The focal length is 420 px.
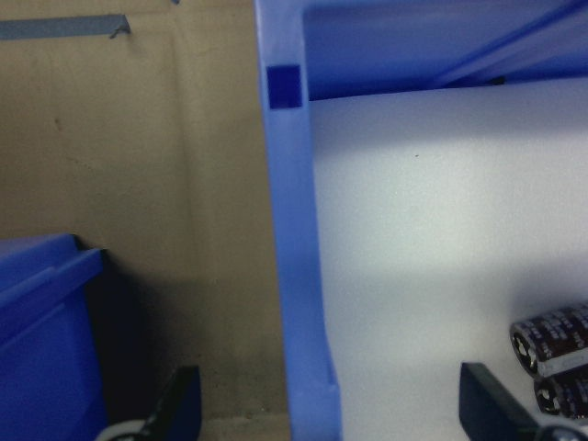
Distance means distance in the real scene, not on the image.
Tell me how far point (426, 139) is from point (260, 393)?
0.175 meters

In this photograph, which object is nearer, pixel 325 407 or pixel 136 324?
pixel 325 407

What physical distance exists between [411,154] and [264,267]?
10.2 centimetres

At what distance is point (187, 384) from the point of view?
129 millimetres

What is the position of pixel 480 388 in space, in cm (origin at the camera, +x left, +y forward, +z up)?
(-5.5, 12.8, -5.1)

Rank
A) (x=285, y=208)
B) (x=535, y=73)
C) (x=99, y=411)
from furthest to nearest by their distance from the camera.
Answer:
1. (x=99, y=411)
2. (x=535, y=73)
3. (x=285, y=208)

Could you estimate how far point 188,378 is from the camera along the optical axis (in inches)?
5.21

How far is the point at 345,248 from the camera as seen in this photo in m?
0.223

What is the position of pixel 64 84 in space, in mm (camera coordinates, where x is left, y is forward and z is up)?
(123, 224, 72)

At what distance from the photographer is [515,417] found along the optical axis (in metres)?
0.111

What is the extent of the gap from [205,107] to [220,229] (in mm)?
67

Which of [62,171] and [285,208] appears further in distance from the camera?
[62,171]

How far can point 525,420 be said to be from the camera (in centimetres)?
11.0

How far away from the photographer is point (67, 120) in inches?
8.93

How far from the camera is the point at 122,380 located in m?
0.250

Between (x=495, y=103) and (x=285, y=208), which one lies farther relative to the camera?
(x=495, y=103)

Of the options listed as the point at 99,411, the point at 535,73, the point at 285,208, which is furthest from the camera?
the point at 99,411

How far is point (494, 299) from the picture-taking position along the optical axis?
0.761 ft

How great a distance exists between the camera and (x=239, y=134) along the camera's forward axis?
23.4cm

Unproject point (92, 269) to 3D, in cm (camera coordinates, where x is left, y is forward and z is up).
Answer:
(11.1, 22.9, -2.7)

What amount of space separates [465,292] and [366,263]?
58 millimetres

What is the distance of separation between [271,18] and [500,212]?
6.97 inches

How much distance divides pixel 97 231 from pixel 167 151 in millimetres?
60
